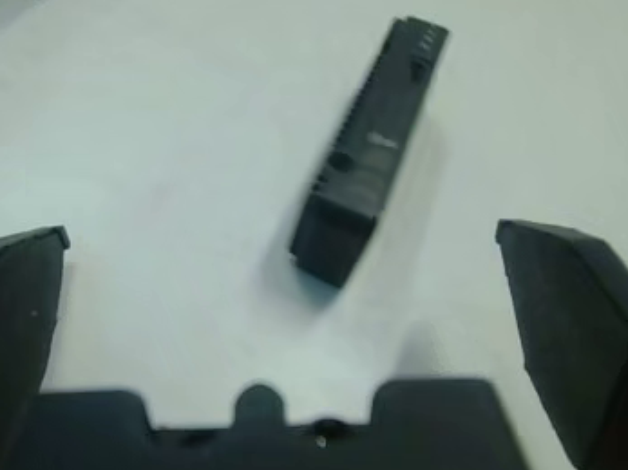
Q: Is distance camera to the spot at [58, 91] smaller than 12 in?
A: Yes.
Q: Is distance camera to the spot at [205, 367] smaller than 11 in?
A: Yes.
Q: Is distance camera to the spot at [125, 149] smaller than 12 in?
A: Yes.
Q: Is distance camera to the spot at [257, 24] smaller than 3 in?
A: No.
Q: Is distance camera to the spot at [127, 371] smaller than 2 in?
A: No.
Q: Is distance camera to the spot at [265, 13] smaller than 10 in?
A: Yes.
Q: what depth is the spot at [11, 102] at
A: 5 in.
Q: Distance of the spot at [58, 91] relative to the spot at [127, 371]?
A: 3 in.
